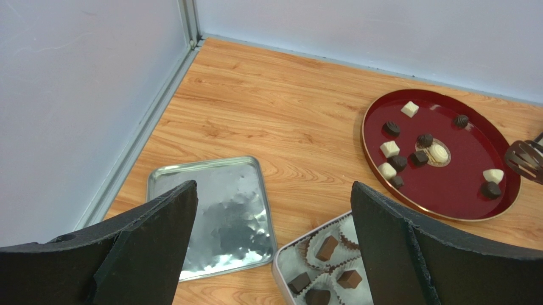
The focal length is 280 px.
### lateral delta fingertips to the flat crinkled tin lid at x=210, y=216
Left: 10.3 cm.

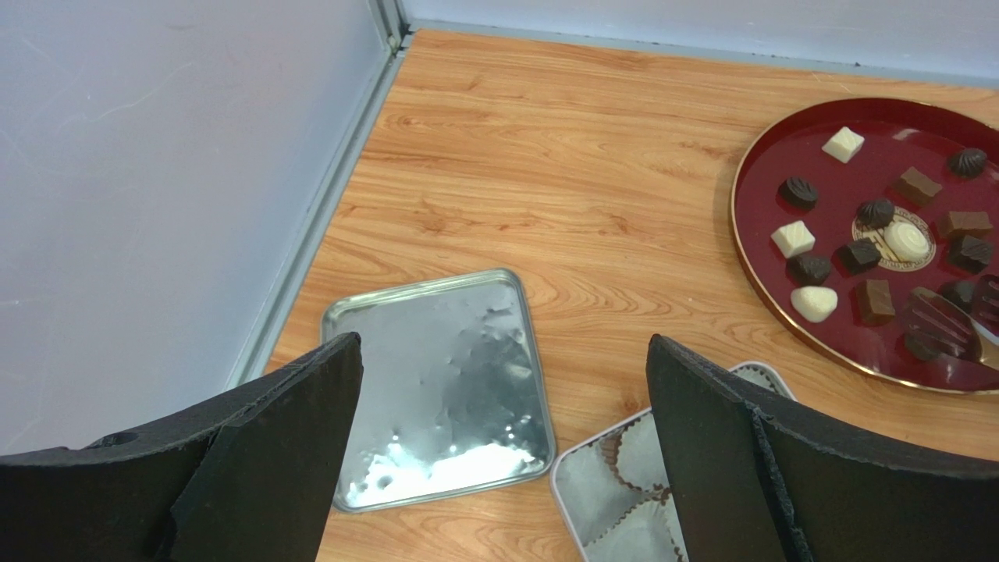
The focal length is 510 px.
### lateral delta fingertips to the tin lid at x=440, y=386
Left: 5.7 cm.

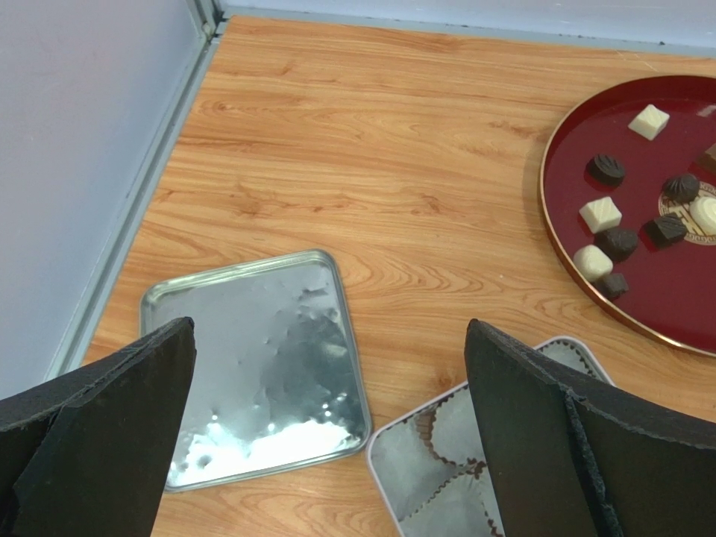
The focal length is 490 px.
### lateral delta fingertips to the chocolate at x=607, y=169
Right: 26.4 cm.

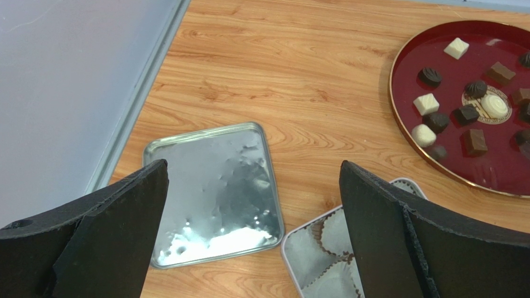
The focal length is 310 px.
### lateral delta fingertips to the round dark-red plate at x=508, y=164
Right: 35.4 cm.

